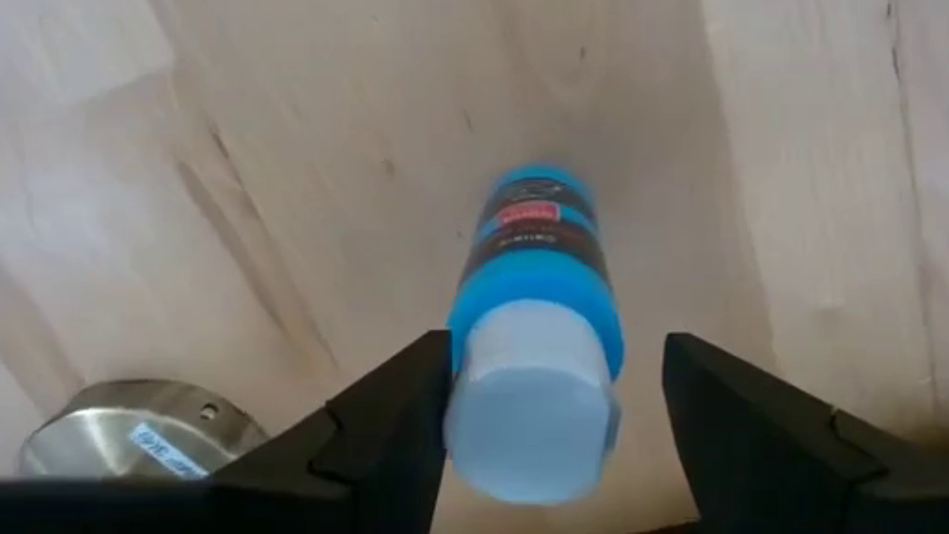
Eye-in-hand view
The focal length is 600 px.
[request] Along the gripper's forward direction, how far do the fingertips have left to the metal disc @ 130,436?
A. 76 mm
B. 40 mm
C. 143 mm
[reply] A.
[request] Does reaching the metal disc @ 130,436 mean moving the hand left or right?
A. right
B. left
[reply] B.
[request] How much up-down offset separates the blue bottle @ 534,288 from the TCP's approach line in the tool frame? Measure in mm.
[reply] up by 13 mm
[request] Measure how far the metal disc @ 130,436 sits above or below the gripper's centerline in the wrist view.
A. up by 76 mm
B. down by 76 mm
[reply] B.
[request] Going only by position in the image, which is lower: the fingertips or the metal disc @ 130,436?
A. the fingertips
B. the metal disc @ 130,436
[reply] B.
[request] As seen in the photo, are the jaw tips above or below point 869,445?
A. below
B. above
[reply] B.
